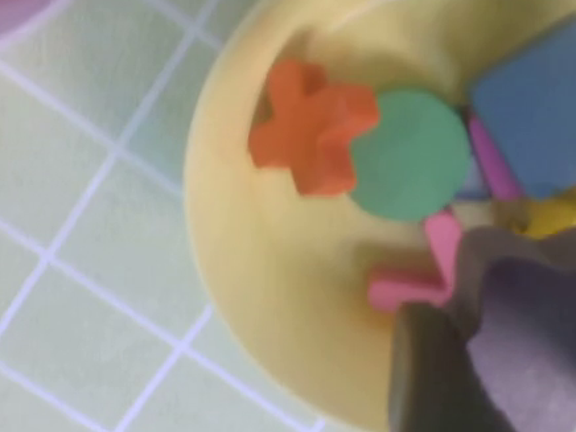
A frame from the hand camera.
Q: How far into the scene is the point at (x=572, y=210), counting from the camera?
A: 20.5 centimetres
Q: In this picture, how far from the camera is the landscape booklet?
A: not in view
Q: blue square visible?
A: yes
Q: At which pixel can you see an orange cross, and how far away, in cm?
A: (x=309, y=130), 20.4 centimetres
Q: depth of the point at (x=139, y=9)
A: 22.1 centimetres
